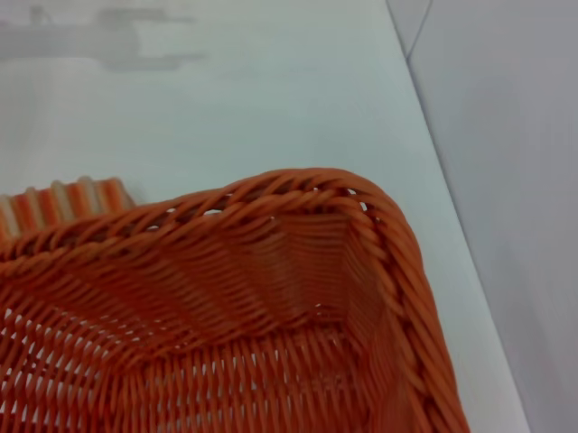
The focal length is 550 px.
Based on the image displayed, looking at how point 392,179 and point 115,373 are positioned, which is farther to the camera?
point 392,179

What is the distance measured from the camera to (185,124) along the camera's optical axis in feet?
1.459

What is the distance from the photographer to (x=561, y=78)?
0.328 metres

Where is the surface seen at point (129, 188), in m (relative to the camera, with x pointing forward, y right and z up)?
(0.395, -0.119, 0.021)

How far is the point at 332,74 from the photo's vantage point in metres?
0.519

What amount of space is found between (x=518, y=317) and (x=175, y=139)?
0.281 meters

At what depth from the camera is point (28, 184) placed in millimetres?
382

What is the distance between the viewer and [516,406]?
34.9 centimetres

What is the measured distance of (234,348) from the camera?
12.56 inches

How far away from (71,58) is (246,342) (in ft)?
0.988

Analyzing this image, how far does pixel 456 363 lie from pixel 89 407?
0.224 metres

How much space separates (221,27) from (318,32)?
97 millimetres

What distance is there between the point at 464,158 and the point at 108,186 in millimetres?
268

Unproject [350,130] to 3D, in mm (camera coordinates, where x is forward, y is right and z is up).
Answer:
(477, 49, 76)

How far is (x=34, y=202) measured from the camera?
13.25 inches

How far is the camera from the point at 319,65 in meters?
0.524

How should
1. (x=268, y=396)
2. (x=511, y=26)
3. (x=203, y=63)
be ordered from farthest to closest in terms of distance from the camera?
(x=203, y=63), (x=511, y=26), (x=268, y=396)

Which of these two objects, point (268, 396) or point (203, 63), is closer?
point (268, 396)

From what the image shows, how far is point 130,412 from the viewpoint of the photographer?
29.7 centimetres

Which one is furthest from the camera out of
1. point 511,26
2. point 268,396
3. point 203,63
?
point 203,63

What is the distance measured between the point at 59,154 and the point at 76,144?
1.5 centimetres

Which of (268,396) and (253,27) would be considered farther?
(253,27)

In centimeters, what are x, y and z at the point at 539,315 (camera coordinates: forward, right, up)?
(33.5, 14.8, -5.9)
